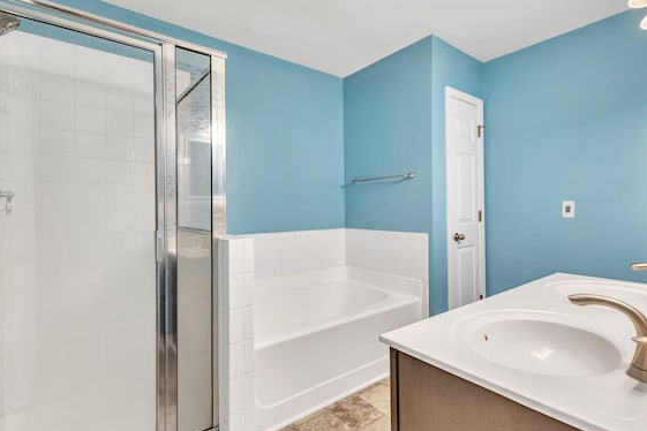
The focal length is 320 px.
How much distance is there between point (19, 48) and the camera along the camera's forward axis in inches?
60.6

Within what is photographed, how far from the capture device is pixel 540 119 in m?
2.35

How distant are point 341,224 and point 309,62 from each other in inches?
56.9

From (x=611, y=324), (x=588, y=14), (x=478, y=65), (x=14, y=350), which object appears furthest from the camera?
(x=478, y=65)

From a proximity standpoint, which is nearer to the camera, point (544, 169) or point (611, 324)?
point (611, 324)

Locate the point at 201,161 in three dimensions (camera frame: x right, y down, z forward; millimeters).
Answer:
(-552, -242, 1407)

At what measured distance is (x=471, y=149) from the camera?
2.58 metres

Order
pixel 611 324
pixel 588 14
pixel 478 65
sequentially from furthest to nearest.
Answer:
1. pixel 478 65
2. pixel 588 14
3. pixel 611 324

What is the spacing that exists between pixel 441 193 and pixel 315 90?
1.40 meters

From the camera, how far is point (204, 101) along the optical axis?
1.41 meters

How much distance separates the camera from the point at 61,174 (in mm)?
1699

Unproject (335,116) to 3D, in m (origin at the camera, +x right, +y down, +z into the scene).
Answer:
(0.10, -0.92, 2.96)

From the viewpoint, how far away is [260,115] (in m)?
2.45

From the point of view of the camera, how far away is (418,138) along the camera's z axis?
2.39m

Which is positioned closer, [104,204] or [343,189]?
[104,204]

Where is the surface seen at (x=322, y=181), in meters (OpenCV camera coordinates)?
(-0.02, -0.31, 2.87)

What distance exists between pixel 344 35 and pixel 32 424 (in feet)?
9.35

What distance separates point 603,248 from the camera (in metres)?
2.10

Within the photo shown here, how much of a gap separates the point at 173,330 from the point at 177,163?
72 centimetres

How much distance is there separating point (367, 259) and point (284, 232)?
0.77 meters

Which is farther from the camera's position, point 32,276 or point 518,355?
point 32,276

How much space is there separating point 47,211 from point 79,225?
158mm

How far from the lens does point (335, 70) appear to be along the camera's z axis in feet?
9.28
